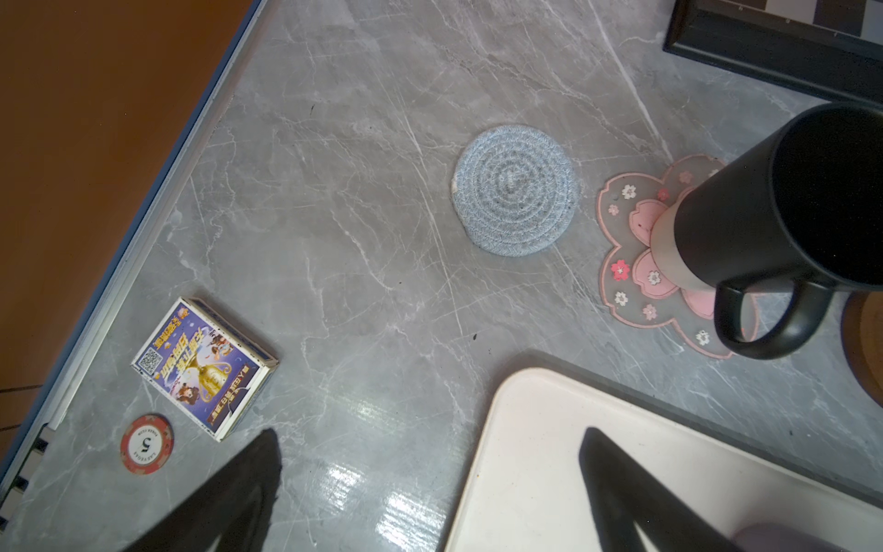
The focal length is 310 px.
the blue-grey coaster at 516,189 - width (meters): 0.10
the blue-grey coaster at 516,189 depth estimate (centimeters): 26
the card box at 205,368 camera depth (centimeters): 23
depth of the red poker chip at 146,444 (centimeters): 24
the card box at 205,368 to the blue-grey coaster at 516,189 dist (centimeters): 27
